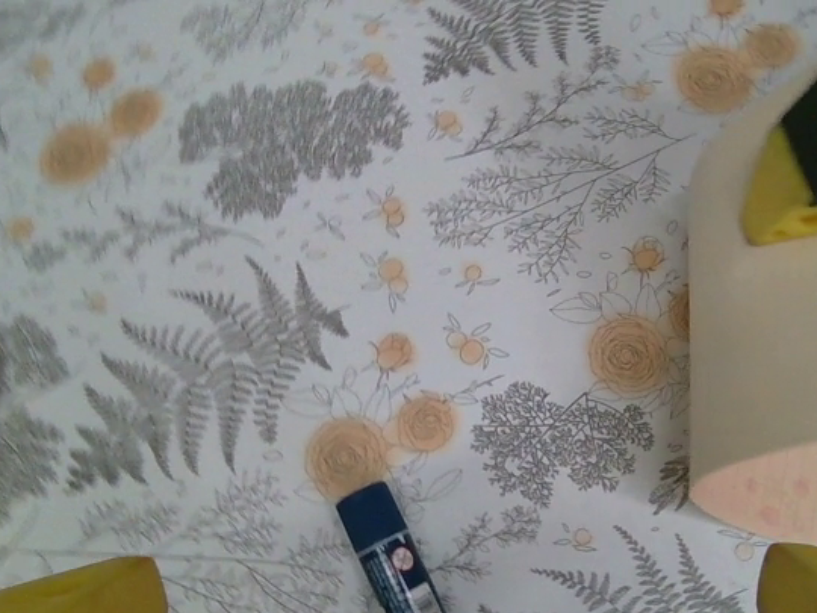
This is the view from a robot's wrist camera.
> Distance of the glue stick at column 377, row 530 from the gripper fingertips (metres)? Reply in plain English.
Measured from the fingertips, the glue stick at column 377, row 530 is 0.165 m away.
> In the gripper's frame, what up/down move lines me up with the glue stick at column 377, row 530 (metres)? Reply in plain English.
The gripper's vertical error to the glue stick at column 377, row 530, expressed in its own frame, is 0.102 m down.
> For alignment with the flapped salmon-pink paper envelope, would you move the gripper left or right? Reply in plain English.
With the gripper as reference, the flapped salmon-pink paper envelope sits to the right.
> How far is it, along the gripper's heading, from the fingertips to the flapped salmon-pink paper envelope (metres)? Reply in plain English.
Measured along the approach axis, the fingertips are short of the flapped salmon-pink paper envelope by 0.112 m.
